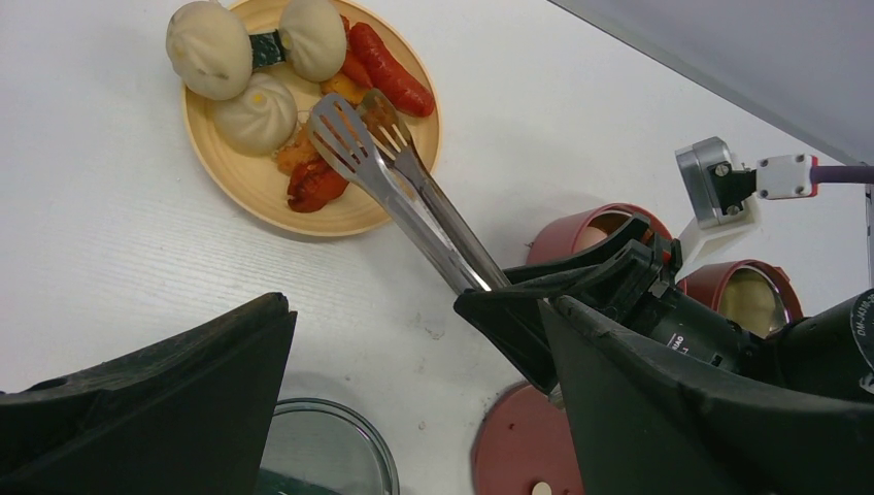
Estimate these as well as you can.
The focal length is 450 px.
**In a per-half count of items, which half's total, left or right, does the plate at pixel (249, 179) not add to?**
Right.

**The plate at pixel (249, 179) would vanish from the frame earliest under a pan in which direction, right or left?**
Right.

